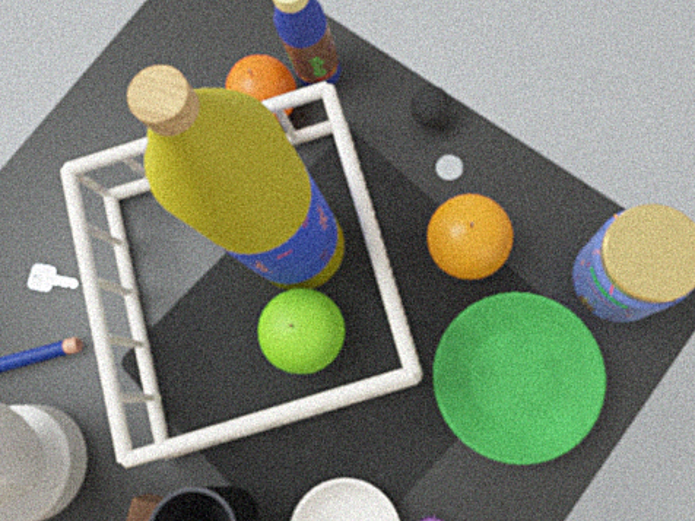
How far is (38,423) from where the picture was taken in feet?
1.90

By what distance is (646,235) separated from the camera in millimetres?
466

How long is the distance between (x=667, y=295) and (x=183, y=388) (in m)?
0.43

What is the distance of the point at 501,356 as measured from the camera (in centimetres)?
56.1

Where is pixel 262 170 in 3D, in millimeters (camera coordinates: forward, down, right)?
(372, -53, -49)

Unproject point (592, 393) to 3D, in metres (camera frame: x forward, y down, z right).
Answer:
(0.528, 0.115, 0.211)

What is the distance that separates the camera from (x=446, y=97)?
0.59 metres

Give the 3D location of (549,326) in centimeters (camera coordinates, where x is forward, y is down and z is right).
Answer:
(55.3, 5.9, 18.2)

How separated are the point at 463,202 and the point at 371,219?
0.08m

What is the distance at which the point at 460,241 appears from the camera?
52.6 centimetres

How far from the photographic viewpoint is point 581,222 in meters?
0.58

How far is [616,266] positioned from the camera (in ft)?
1.52

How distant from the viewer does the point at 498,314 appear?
560mm

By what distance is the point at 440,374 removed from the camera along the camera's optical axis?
54.8cm
